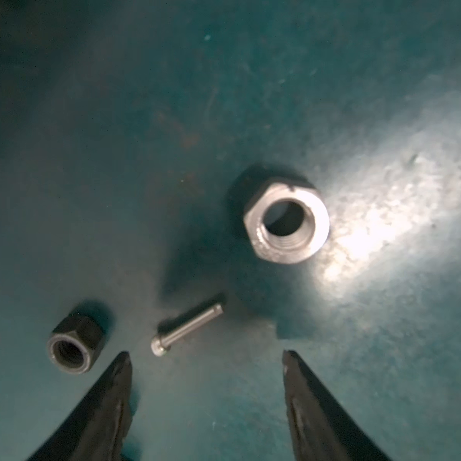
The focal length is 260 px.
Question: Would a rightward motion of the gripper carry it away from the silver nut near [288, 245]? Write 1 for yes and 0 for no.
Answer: 0

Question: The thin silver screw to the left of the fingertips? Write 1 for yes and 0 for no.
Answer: 1

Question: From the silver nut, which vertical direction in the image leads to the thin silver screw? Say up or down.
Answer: down

